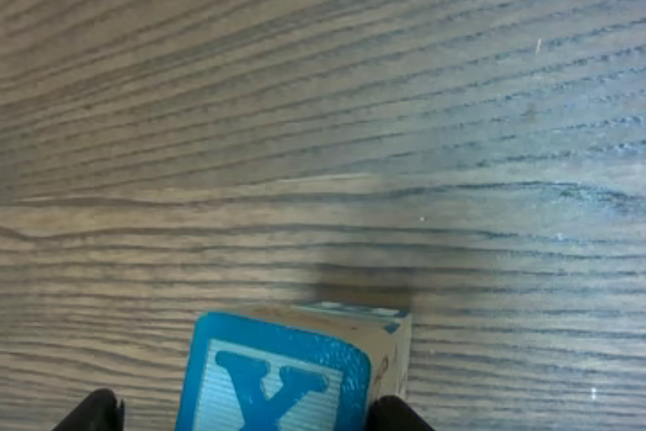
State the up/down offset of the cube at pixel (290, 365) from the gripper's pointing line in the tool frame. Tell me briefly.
Just 0.5 inches up.
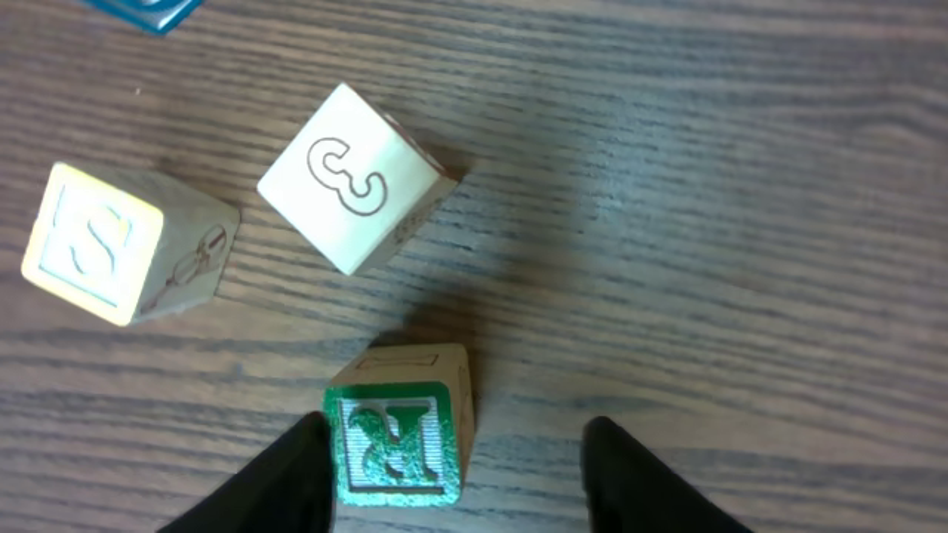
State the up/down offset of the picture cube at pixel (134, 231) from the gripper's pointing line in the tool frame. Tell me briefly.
Just 1.3 inches up.
